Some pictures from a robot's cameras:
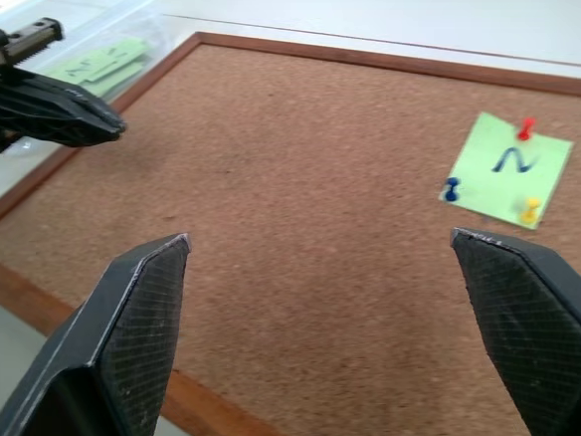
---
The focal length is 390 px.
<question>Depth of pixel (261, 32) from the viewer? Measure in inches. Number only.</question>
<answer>15.5</answer>
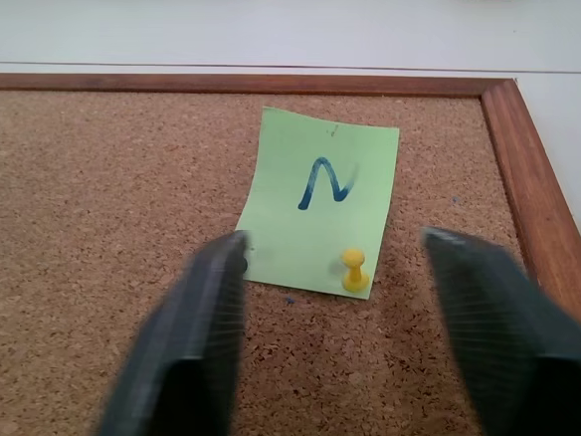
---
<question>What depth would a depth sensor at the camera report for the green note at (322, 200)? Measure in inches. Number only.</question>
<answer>5.9</answer>
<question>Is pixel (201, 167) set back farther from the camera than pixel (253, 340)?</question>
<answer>Yes.</answer>
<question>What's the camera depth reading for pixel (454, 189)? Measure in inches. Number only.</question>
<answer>5.9</answer>
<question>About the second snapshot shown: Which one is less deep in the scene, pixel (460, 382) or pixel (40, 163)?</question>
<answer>pixel (460, 382)</answer>
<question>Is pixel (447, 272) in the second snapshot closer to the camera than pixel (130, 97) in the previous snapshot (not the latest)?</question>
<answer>Yes.</answer>
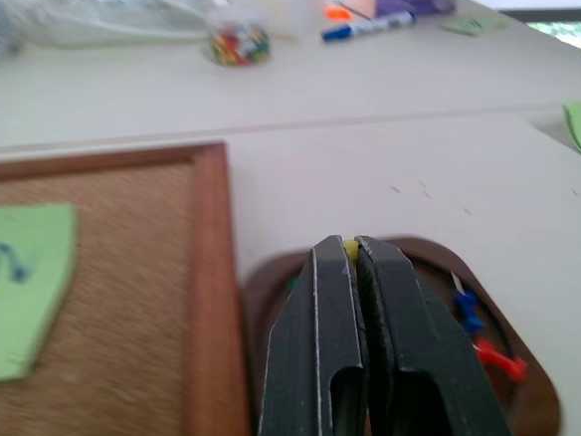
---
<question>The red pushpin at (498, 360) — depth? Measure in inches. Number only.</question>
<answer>4.9</answer>
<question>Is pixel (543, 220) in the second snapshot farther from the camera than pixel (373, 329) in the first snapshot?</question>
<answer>No.</answer>
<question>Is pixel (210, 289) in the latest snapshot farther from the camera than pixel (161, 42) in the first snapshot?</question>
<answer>No.</answer>
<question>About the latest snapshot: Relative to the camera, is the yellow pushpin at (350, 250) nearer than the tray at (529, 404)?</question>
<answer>Yes.</answer>
